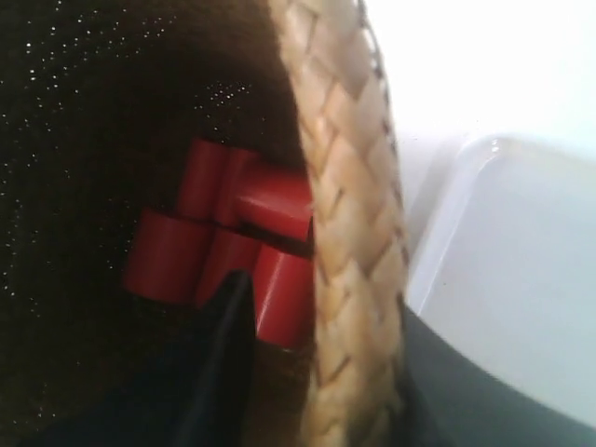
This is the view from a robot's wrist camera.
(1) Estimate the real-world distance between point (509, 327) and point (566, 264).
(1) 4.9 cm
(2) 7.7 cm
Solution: 1
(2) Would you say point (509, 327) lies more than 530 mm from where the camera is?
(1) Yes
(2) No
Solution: 2
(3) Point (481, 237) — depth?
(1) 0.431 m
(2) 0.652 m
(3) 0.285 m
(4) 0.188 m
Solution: 3
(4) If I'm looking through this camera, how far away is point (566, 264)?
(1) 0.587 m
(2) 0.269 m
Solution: 2
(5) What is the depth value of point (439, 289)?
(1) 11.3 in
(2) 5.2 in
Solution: 1
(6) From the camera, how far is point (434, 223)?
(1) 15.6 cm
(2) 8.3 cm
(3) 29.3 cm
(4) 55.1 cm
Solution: 3
